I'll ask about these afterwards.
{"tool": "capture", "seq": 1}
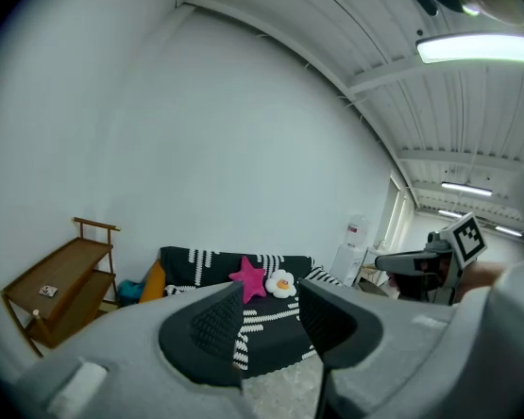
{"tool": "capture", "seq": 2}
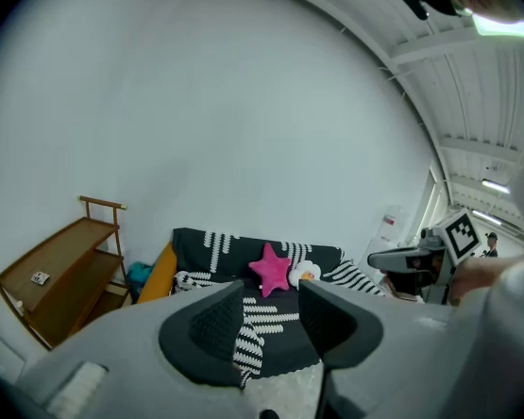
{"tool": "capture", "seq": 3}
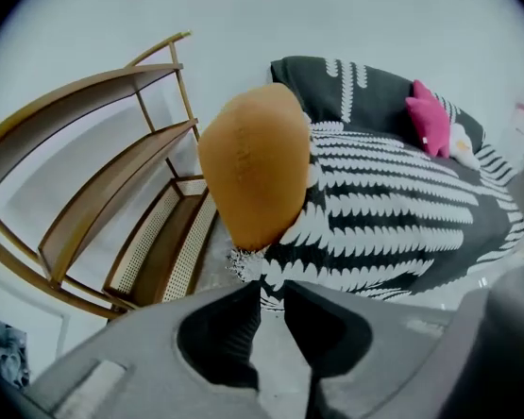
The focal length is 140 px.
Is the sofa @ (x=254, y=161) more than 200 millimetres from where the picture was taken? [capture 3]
No
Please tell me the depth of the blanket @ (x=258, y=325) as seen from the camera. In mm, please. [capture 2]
Looks like 650 millimetres.
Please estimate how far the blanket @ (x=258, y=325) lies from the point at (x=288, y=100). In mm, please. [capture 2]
I'd say 1422 millimetres.
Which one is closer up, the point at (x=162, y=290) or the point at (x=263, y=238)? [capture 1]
Looks like the point at (x=162, y=290).
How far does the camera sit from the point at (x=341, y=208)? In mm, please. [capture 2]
Roughly 1236 millimetres from the viewpoint.
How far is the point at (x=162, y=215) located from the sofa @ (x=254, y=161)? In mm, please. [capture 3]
Roughly 838 millimetres in a straight line.
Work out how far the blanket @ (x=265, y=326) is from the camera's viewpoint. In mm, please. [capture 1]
Roughly 788 millimetres from the viewpoint.
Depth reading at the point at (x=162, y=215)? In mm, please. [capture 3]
About 722 millimetres.
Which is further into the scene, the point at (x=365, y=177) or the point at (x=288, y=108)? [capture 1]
Probably the point at (x=365, y=177).
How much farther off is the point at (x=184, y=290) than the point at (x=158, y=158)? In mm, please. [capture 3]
The point at (x=184, y=290) is farther by 82 millimetres.
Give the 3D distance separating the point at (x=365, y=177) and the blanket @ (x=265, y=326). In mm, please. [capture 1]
Just about 2395 millimetres.
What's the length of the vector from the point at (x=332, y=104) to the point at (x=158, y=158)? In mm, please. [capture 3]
About 666 millimetres, straight-line.
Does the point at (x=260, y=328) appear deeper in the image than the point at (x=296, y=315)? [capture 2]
No
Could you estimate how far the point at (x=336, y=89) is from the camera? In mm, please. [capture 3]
Looks like 432 millimetres.
